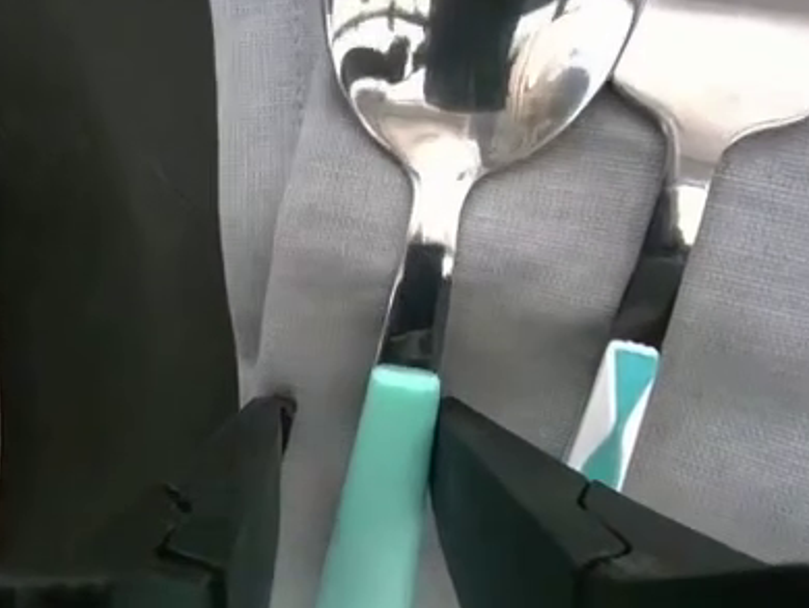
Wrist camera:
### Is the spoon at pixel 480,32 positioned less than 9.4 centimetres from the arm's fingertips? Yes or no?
Yes

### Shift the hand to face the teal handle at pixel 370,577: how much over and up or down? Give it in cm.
0.1 centimetres left, 1.7 centimetres down

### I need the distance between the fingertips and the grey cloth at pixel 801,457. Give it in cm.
6.2 centimetres

